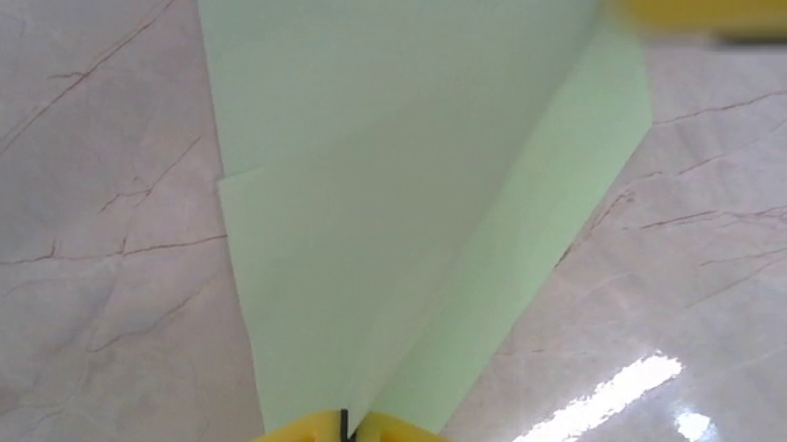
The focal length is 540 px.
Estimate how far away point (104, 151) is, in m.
0.12
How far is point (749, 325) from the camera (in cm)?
11.9
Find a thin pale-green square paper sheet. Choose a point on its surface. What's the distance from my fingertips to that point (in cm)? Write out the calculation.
Where the fingertips would meet: at (349, 440), depth ≈ 9.3 cm
Thin pale-green square paper sheet: at (429, 90), depth ≈ 12.1 cm
Ahead = object depth − fingertip depth = 12.1 − 9.3 = 2.8 cm
Right of the fingertips ≈ 1.8 cm
Down from the fingertips ≈ -6.9 cm
Total distance = √(ahead² + right² + down²) = √(2.8² + 1.8² + (-6.9)²) = 7.7 cm
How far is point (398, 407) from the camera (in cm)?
11.5
